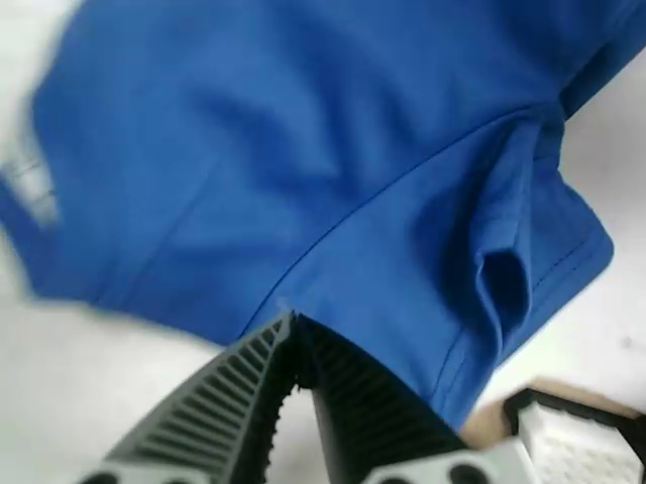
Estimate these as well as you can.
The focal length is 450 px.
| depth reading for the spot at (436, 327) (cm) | 18 |
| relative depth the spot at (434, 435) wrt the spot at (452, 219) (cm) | -9 |
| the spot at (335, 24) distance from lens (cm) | 15 |
